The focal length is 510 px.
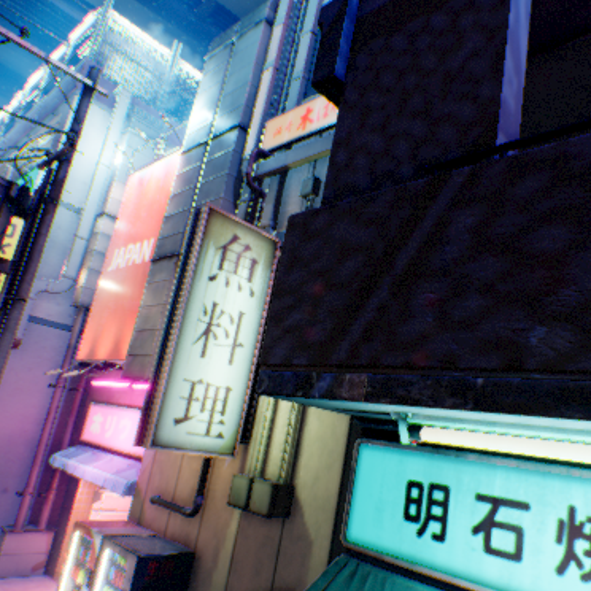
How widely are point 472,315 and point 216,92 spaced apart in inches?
414

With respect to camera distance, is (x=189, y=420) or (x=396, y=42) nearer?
(x=396, y=42)

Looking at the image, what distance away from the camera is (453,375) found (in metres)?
2.22

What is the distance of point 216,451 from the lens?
7.19m

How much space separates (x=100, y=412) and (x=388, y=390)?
11.7 metres

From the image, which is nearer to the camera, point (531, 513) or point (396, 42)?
point (531, 513)

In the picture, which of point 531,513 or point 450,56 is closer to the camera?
point 531,513

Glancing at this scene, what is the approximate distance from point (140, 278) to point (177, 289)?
4886 mm

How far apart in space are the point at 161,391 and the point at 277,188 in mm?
4047

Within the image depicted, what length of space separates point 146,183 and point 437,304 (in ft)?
39.9

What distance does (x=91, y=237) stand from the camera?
14.3 metres

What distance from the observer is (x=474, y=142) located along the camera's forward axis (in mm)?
2704

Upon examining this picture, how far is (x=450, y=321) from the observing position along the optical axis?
90.8 inches

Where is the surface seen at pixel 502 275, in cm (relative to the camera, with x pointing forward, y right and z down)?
(218, 93, -9)

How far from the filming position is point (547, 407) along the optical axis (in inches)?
73.5

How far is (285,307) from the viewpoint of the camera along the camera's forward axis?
10.7 ft

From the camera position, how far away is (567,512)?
2535 millimetres

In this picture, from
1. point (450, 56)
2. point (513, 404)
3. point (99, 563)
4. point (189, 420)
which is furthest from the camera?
point (99, 563)

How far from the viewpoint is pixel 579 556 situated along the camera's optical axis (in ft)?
7.97

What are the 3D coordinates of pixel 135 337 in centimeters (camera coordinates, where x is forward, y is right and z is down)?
(1058, -309, 86)

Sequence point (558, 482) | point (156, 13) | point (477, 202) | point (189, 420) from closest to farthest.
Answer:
point (477, 202)
point (558, 482)
point (189, 420)
point (156, 13)

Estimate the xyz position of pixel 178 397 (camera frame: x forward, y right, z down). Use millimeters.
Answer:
(6899, -1490, 1364)

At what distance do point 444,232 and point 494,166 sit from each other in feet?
1.31
